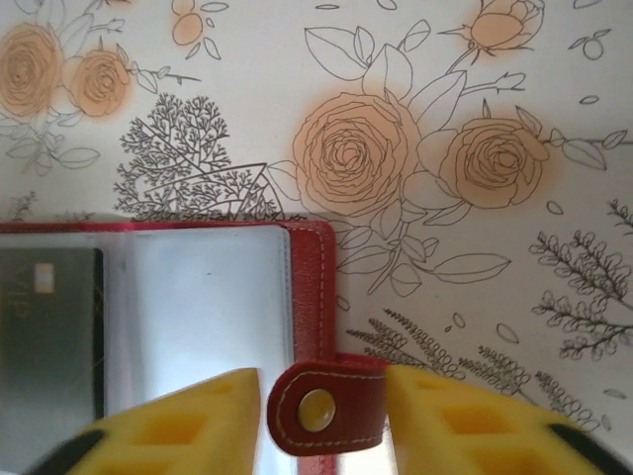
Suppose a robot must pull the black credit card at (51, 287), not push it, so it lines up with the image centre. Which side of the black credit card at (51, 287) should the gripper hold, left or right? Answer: right
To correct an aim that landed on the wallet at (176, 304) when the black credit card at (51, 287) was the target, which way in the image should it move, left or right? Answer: left
